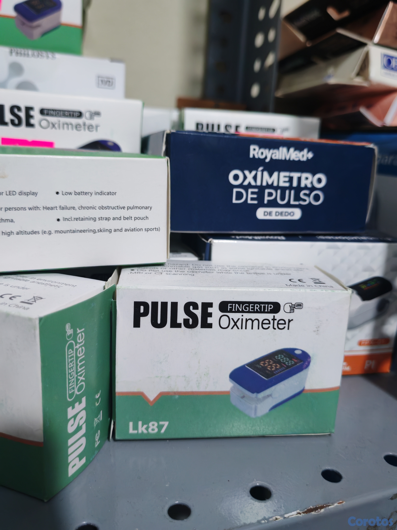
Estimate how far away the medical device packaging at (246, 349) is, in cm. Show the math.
Edge pixels: (115, 349), (344, 349)
Real size ≈ 10.2 cm
Apparent size = 344 − 115 = 229 px
Focal length ≈ 410 px
Depth = focal length × real size / apparent size = 410 × 10.2 / 229 = 18.3 cm
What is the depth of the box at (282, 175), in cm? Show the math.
Edge pixels: (171, 182), (374, 182)
Real size ≈ 11.5 cm
Apparent size = 374 − 171 = 203 px
Depth = focal length × real size / apparent size = 410 × 11.5 / 203 = 23.2 cm
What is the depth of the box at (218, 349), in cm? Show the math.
Edge pixels: (115, 349), (343, 349)
Real size ≈ 10.1 cm
Apparent size = 343 − 115 = 228 px
Depth = focal length × real size / apparent size = 410 × 10.1 / 228 = 18.2 cm
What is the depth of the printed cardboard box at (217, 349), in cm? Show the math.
Edge pixels: (115, 349), (344, 349)
Real size ≈ 10.2 cm
Apparent size = 344 − 115 = 229 px
Depth = focal length × real size / apparent size = 410 × 10.2 / 229 = 18.3 cm
